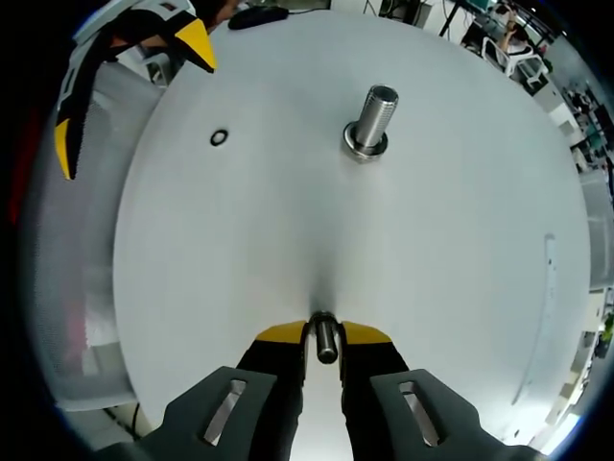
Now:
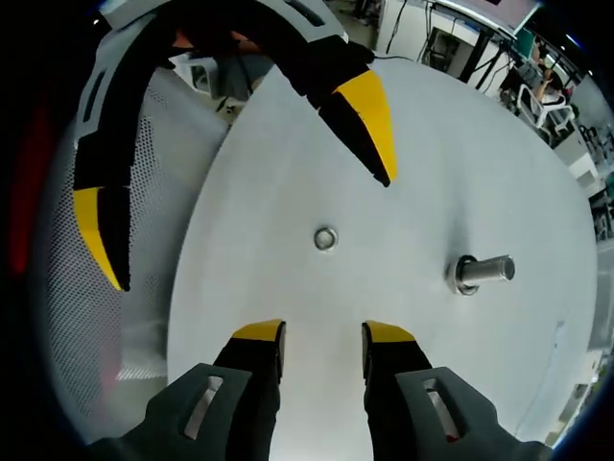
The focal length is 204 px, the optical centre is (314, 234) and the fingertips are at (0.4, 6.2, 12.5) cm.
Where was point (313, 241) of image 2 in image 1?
[210, 141]
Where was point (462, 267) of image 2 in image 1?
[356, 129]
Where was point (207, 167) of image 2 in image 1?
[143, 127]
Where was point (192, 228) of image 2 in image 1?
[129, 178]
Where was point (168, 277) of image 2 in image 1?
[112, 224]
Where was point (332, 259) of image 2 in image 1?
[225, 151]
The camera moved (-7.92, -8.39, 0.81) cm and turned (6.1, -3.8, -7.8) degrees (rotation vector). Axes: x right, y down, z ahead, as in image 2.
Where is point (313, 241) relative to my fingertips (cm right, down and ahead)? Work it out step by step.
Same point in image 1: (210, 141)
Lens distortion: too large to triangulate
Depth ~ 16.8 cm
Right of the camera = (x - centre x) * depth / focal length = (313 - 314) * 16.8 / 204 = -0.1 cm
Down from the camera = (y - centre y) * depth / focal length = (241 - 234) * 16.8 / 204 = 0.6 cm
From the fingertips = (right, down, depth) - fingertips = (-0.1, 0.6, 16.8) - (0.4, 6.2, 12.5) = (-0.5, -5.6, 4.3) cm
Is that point where the fingertips would close? no
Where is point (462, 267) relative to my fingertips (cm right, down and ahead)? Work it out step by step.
Same point in image 1: (356, 129)
Lens distortion: too large to triangulate
Depth ~ 13.9 cm
Right of the camera ~ 12.7 cm
Down from the camera ~ 2.8 cm
From the fingertips = (right, down, depth) - fingertips = (12.7, 2.8, 13.9) - (0.4, 6.2, 12.5) = (12.3, -3.4, 1.4) cm
Is that point where the fingertips would close? no
